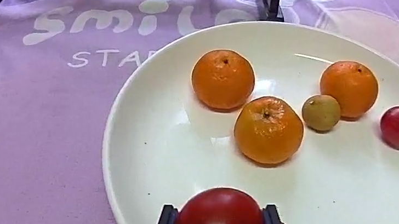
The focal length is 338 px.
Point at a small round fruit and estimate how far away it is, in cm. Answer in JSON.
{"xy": [321, 113], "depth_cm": 22.6}
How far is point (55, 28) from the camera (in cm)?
30.1
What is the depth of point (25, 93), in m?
0.241
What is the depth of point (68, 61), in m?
0.267
